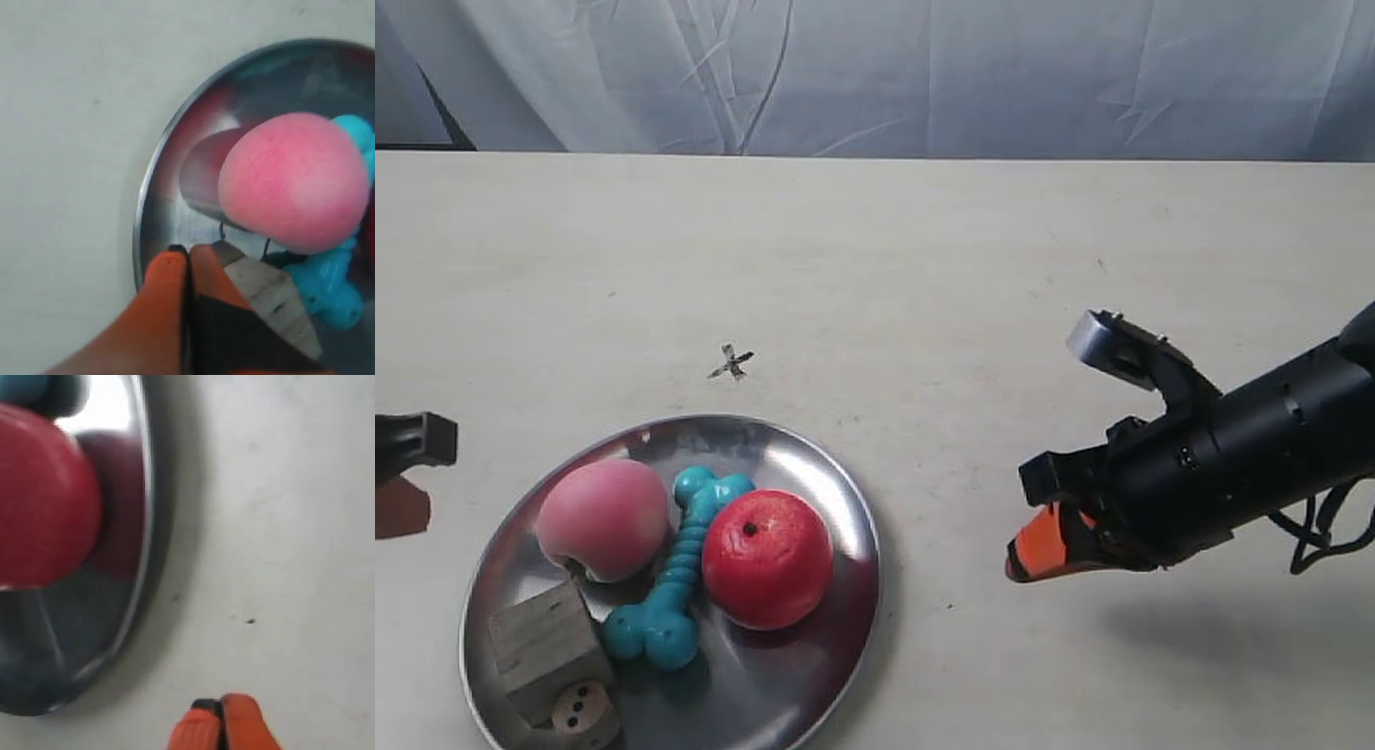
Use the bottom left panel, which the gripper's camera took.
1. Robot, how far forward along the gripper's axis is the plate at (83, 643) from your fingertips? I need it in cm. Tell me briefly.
Roughly 13.0 cm.
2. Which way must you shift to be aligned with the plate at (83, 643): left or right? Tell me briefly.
The plate at (83, 643)? left.
